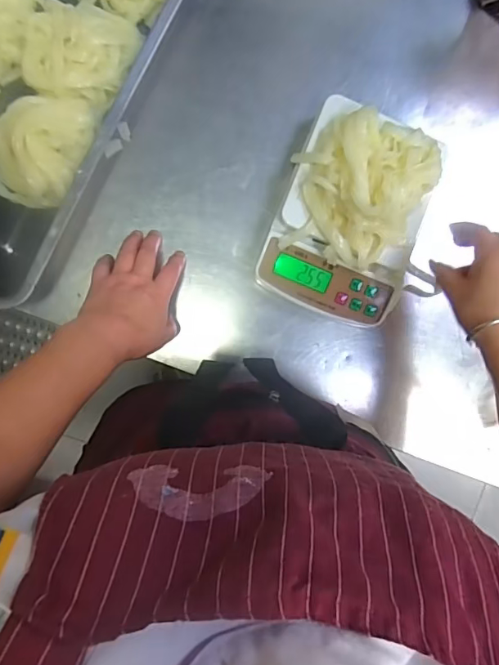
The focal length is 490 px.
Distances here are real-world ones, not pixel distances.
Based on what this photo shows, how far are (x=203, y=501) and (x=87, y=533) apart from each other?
51mm

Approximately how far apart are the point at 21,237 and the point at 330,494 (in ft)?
1.526

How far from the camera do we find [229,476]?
23.8 centimetres

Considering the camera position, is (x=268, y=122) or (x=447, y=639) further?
(x=268, y=122)

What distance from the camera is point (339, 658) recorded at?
168mm

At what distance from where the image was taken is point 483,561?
0.221 metres

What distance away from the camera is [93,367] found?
0.426 m

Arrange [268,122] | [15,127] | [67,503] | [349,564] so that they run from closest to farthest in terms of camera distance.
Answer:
[349,564] < [67,503] < [15,127] < [268,122]

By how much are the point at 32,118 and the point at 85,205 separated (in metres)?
0.095

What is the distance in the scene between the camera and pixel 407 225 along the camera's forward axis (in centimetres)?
52.2

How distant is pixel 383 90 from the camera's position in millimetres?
572

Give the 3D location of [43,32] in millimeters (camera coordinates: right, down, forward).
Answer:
(-202, -296, 509)

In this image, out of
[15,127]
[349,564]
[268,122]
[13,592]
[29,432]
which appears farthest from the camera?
[268,122]

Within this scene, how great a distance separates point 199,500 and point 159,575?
1.49 inches

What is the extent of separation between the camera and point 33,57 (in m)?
0.511

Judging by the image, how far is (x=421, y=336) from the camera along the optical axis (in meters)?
0.590

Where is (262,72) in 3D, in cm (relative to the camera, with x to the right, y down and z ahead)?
(1.5, -29.4, 56.9)

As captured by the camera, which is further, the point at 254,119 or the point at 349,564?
the point at 254,119

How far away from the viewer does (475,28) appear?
0.571 meters

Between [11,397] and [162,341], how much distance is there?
0.542 feet

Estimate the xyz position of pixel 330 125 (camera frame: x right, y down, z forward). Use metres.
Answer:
(0.084, -0.214, 0.513)

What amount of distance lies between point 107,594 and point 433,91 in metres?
0.612

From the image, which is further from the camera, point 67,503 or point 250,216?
point 250,216
